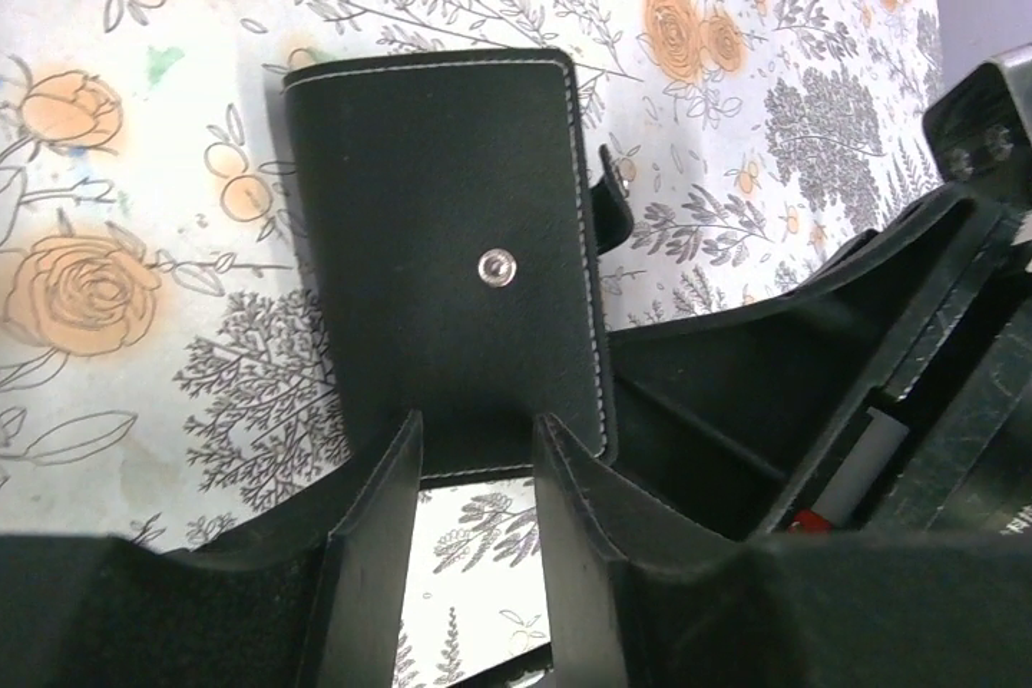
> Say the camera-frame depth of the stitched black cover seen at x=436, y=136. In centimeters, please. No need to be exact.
15 cm
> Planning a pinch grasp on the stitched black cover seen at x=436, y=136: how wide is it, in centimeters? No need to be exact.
7 cm
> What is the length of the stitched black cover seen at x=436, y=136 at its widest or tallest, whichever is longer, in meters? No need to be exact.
0.10 m
